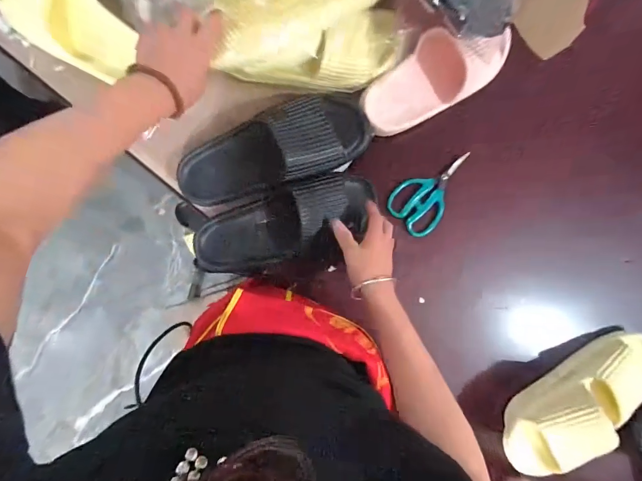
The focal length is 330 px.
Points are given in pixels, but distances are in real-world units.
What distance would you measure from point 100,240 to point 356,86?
1.159m

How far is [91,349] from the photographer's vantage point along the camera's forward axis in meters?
1.133

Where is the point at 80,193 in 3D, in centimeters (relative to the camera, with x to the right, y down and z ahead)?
(-20.6, -4.0, 28.5)

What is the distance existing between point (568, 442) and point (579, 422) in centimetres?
3.4

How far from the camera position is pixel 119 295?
3.864 ft

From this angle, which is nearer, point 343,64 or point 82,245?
point 343,64

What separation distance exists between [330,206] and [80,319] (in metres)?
1.112

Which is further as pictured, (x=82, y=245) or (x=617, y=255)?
(x=82, y=245)

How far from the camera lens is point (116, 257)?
1176 mm

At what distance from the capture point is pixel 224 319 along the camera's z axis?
36.3cm

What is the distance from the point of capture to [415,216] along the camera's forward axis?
0.523 m

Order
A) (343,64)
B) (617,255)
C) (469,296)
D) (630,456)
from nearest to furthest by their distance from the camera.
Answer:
(343,64)
(630,456)
(617,255)
(469,296)

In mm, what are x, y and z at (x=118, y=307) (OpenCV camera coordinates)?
(-716, 236, 1175)

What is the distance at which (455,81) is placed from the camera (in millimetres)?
472

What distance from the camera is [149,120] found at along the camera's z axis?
0.338m

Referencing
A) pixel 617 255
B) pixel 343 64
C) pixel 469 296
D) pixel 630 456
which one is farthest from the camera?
pixel 469 296

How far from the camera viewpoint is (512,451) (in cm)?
47.2

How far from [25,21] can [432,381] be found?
698 mm

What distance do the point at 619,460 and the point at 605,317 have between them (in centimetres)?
42.0

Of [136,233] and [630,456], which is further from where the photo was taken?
[136,233]

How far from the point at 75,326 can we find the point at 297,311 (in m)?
1.126

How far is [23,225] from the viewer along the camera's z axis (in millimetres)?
232

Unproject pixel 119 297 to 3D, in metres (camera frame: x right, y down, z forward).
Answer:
(-0.713, 0.203, 1.178)
